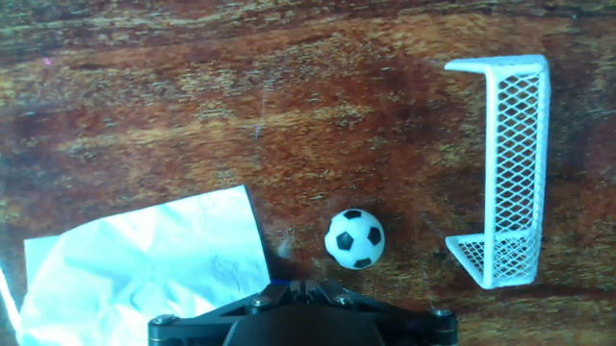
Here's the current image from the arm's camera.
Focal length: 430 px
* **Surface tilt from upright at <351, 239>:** 60°
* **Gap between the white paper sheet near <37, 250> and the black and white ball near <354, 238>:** 6.5 in
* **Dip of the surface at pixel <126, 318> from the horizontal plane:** 27°
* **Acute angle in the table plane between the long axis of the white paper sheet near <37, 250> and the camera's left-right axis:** 56°
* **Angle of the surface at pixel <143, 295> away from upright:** 42°
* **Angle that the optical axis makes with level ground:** 75°
